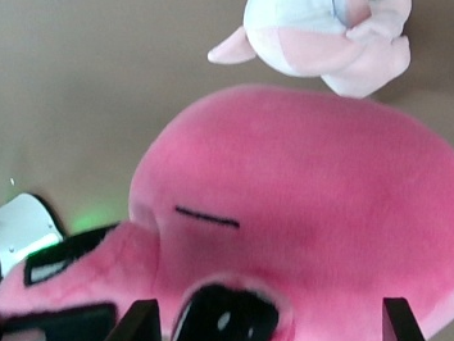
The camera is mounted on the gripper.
Q1. The pink toy @ (313, 23) sits on which side of the fingers, left or right?
(A) left
(B) right
A1. B

Q2. Say whether I should move up or down, in my camera's view, to point at the pink toy @ (313, 23).
(A) up
(B) down
A2. A

Q3. How far must you still advance to be level with the pink toy @ (313, 23)?
(A) 22.1 cm
(B) 58.6 cm
(C) 36.0 cm
(D) 13.6 cm
A3. A

